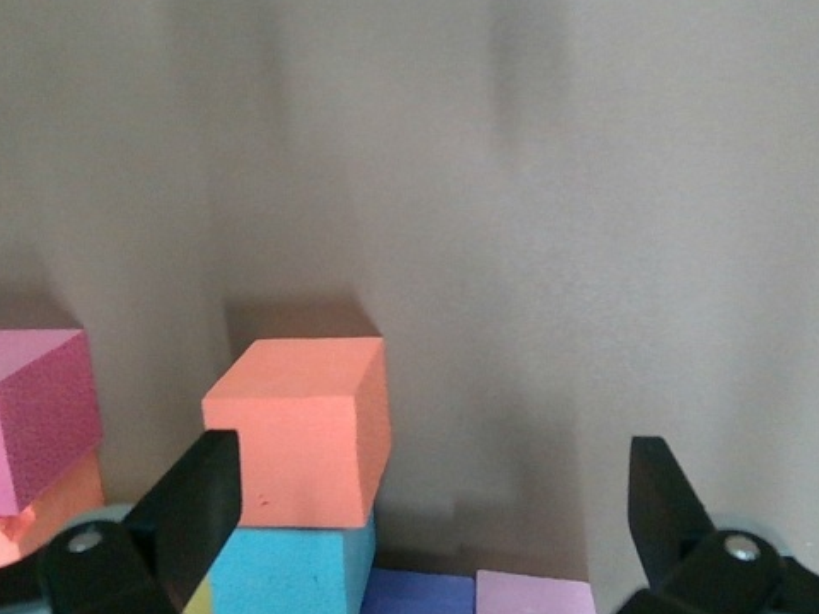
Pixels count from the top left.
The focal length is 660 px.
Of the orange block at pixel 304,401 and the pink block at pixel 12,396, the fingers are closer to the orange block.
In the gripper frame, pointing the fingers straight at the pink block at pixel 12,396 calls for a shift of 18.2 cm left and 2.0 cm down.
